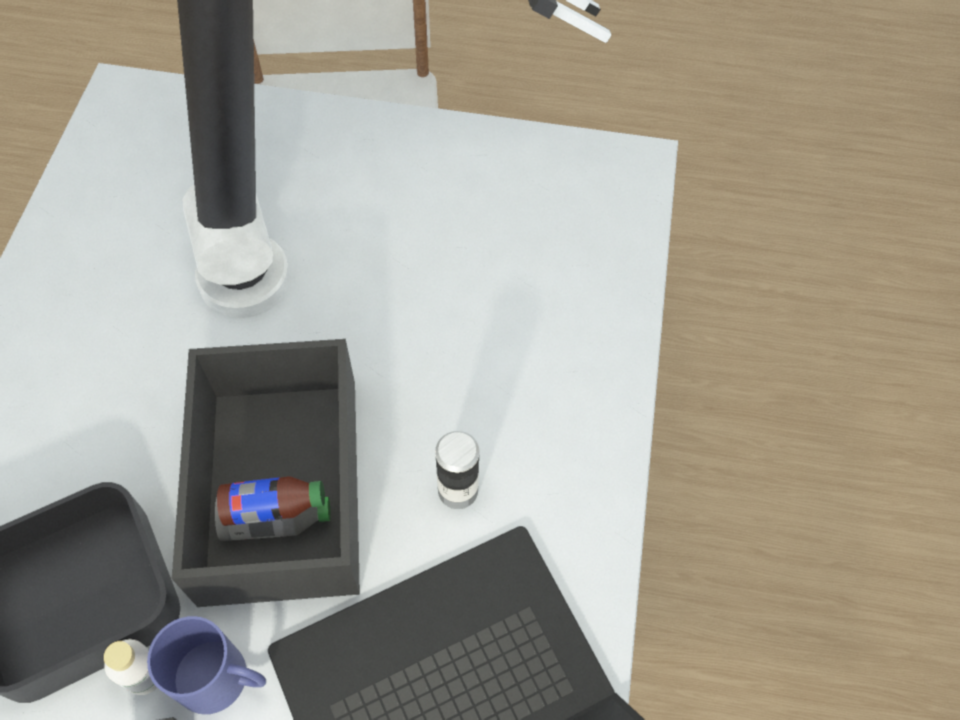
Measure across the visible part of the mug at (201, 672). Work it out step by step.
True size ≈ 12.1 cm
Edge pixels: (162, 630), (231, 704)
Size in the image = √((231 - 162)² + (704 - 630)²) = 101 px
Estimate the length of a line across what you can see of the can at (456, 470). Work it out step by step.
True size ≈ 5.0 cm
Edge pixels: (436, 470), (478, 470)
Size in the image = 478 - 436 = 42 px
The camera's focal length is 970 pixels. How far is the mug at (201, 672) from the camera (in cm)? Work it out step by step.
Depth = focal length · true size / size in the image = 970 · 12.1 / 101 = 116.2 cm
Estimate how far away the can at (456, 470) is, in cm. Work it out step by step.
Depth = focal length · true size / size in the image = 970 · 5.0 / 42 = 115.5 cm
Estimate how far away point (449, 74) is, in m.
2.873
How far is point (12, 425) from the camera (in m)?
1.310
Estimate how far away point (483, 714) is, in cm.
112.3
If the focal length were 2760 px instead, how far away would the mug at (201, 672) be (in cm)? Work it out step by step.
Depth = focal length · true size / size in the image = 2760 · 12.1 / 101 = 330.7 cm
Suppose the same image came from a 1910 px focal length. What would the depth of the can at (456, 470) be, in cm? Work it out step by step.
Depth = focal length · true size / size in the image = 1910 · 5.0 / 42 = 227.4 cm
